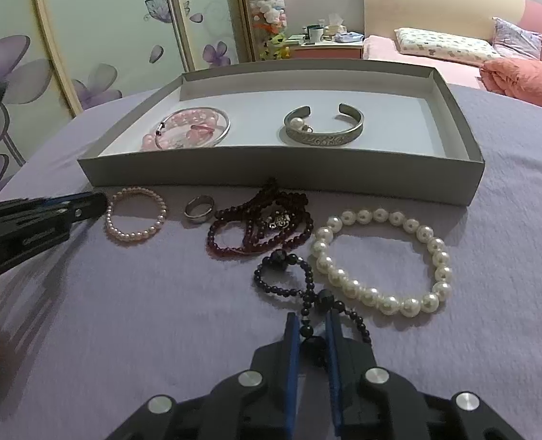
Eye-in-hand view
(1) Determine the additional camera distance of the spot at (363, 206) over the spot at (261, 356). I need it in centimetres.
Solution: 8.3 centimeters
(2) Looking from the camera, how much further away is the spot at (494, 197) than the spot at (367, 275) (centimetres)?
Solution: 2.1 centimeters
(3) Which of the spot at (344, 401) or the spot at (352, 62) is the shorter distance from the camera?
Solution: the spot at (344, 401)
